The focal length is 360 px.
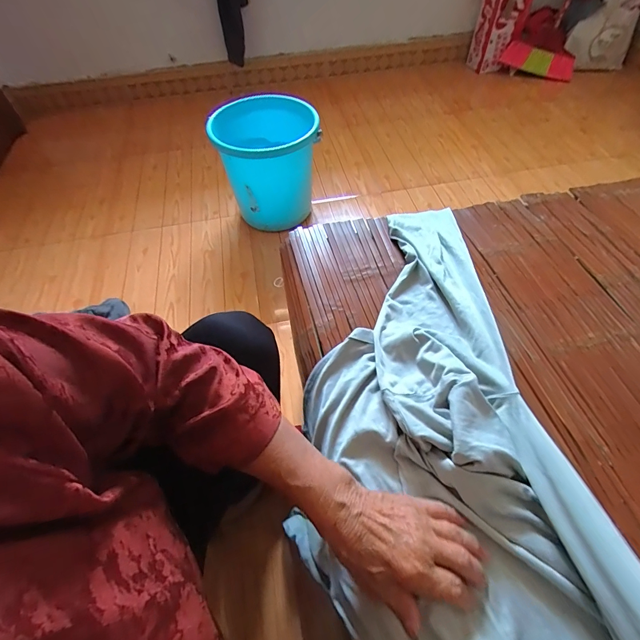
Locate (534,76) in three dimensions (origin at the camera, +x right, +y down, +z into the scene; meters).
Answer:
(1.065, -1.213, 1.773)

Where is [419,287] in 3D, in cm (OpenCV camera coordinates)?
(14.9, -4.9, 53.4)

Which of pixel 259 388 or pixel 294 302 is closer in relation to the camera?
pixel 259 388

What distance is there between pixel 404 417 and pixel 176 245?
1.05 metres

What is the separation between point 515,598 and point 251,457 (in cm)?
28.0

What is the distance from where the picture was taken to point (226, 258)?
1.15 metres

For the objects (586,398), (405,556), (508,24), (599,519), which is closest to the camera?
(405,556)

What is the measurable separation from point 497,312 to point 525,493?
0.25m

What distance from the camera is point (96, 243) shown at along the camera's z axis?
1.17m

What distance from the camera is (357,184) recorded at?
1.31m

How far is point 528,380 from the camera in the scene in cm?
44.6

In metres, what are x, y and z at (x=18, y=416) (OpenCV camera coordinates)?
(-0.159, 0.051, 0.188)

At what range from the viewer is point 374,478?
383 mm

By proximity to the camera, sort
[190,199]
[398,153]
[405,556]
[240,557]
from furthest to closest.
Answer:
[398,153], [190,199], [240,557], [405,556]

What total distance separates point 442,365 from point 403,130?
1315mm

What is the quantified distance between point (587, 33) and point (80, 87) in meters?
2.34

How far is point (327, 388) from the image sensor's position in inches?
18.03

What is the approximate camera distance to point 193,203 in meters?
1.26

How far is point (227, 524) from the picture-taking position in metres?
0.70

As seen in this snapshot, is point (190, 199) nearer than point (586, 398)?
No

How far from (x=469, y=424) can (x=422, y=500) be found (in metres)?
0.09

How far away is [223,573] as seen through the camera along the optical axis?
2.223 ft

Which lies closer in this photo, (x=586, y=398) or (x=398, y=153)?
(x=586, y=398)
